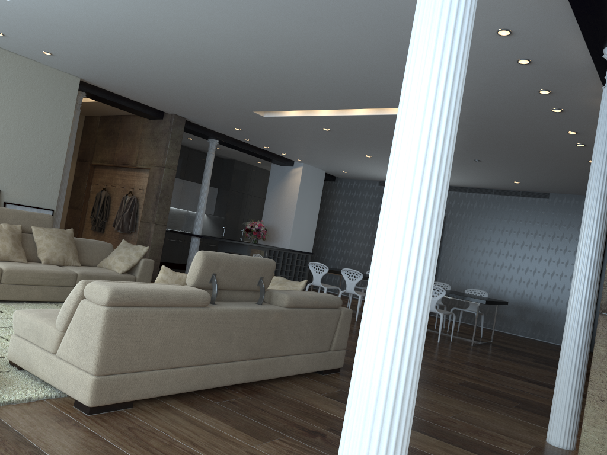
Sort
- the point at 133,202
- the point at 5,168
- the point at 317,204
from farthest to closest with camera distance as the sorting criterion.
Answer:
the point at 317,204
the point at 133,202
the point at 5,168

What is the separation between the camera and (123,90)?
26.9 ft

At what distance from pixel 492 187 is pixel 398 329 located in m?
10.7

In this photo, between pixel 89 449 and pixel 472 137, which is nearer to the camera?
pixel 89 449

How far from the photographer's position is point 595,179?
377cm

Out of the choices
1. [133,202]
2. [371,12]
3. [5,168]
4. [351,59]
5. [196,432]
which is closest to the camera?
[196,432]

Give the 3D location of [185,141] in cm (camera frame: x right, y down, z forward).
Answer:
(-274, -200, 1216)

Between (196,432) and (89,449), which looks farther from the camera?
(196,432)

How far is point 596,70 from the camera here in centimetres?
452

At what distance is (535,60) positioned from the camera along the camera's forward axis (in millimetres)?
4515

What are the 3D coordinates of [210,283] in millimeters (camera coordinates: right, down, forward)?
(-650, 390, 3662)

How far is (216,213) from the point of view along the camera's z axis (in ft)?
45.6

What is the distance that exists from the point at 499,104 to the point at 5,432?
5.43 m

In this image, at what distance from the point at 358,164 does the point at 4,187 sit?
6721 millimetres

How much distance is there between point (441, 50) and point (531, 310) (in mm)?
10476

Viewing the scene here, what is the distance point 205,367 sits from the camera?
344cm

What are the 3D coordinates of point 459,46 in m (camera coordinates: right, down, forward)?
(0.41, -0.48, 1.39)

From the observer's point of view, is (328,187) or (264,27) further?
(328,187)

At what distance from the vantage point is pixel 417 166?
1371mm

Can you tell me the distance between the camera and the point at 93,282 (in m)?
2.95

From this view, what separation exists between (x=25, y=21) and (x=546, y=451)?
641cm

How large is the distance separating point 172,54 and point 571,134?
488 cm

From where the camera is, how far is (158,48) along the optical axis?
590cm
